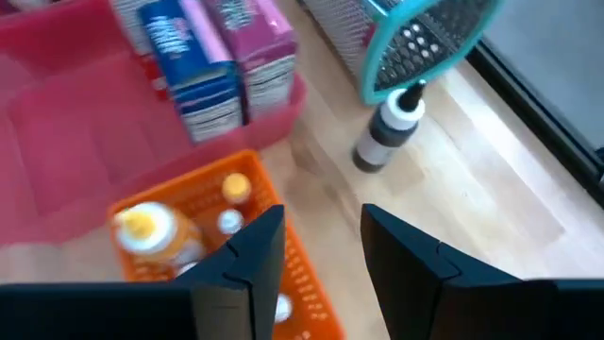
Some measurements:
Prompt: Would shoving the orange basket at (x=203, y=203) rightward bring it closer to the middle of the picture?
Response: Yes.

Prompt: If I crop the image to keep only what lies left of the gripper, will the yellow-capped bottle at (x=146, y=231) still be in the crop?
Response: Yes.

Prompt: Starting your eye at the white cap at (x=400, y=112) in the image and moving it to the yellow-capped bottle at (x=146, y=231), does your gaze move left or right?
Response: Left.

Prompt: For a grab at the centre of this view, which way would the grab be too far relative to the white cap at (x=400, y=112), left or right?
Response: Left.

